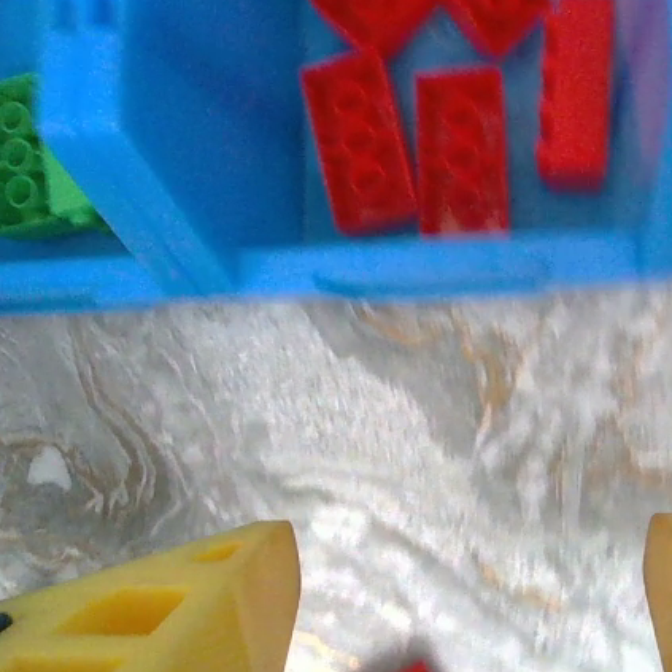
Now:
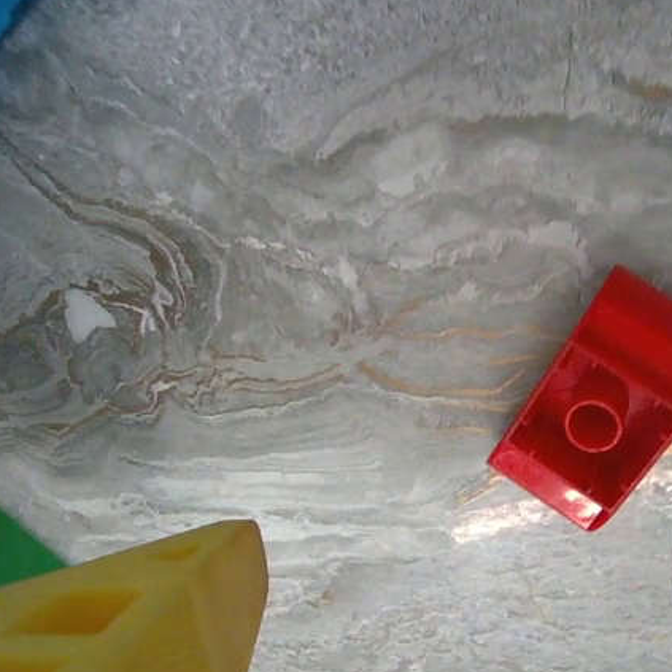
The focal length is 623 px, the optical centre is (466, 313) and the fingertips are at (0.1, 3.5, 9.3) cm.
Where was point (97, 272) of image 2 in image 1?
[82, 448]
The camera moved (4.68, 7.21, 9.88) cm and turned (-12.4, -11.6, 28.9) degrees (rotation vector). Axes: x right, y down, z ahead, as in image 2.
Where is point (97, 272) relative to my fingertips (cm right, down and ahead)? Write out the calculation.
In image 1: (82, 448)
Lens distortion: small
Corrected for the turn = (82, 448) rotated by (12.4, 11.6, -28.9) degrees = (312, 428)
Disparity in x = 312 − 97 = 215 px
Pixels from centre = 312 − 466 = -154 px
Depth = (focal length × move right − pixels from centre × move ahead) ÷ disparity = (623 × 4.68 − (-154) × 9.88) ÷ 215 = (2915.64 − (-1521.52)) ÷ 215 = 4437.16 ÷ 215 = 20.6 cm
Right of the camera = (x − centre x) × depth ÷ focal length = (97 − 466) × 20.6 ÷ 623 = -12.2 cm
Down from the camera = (y − centre y) × depth ÷ focal length = (272 − 313) × 20.6 ÷ 623 = -1.4 cm
From the fingertips = (right, down, depth) − fingertips = (-12.2, -1.4, 20.6) − (0.1, 3.5, 9.3) = (-12.3, -4.9, 11.3) cm
Between the fingers? no
